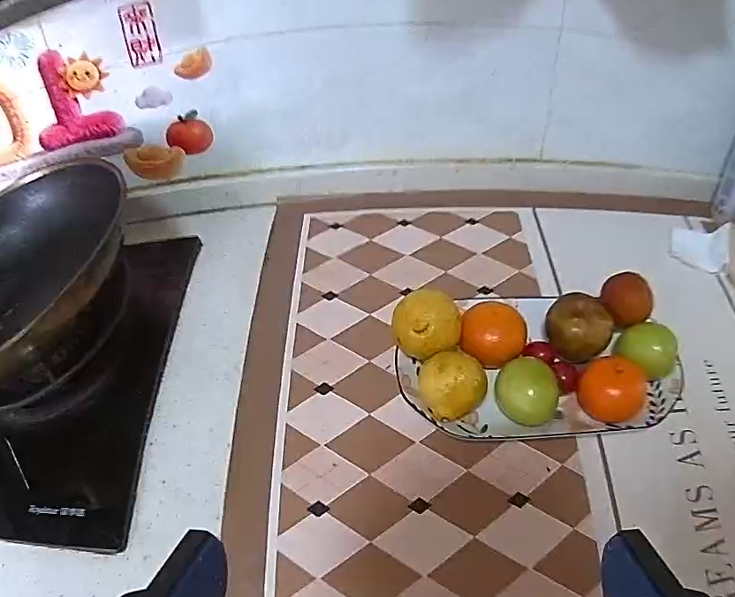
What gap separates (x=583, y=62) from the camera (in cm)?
56.2

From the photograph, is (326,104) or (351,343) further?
(326,104)

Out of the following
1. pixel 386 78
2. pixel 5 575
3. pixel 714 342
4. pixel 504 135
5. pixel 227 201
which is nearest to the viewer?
pixel 5 575

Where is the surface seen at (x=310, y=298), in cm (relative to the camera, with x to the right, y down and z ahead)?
(-6.1, 0.0, 57.9)

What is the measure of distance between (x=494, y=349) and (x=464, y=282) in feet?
0.445

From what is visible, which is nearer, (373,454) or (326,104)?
(373,454)

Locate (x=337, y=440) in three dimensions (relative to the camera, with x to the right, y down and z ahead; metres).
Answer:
(-0.027, 0.123, 0.460)

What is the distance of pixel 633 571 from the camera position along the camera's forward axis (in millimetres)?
86

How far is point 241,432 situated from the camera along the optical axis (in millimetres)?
472

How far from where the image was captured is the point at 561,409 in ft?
1.487

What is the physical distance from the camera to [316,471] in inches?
17.33

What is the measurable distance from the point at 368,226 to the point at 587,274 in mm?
264

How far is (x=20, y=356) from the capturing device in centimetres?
39.9

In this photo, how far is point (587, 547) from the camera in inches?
14.66

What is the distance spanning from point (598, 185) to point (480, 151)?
0.560ft

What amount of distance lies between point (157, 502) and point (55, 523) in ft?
0.363

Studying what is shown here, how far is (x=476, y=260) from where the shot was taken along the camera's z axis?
1.983ft

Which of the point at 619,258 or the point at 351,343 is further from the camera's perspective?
the point at 619,258

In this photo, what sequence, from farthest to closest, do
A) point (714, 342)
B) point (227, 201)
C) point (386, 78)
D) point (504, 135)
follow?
point (227, 201)
point (504, 135)
point (386, 78)
point (714, 342)

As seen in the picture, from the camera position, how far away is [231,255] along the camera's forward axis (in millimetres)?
639

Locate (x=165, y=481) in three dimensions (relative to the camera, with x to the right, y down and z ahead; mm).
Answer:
(-184, 157, 441)

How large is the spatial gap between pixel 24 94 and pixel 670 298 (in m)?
0.830

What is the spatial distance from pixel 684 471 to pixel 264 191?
1.918ft
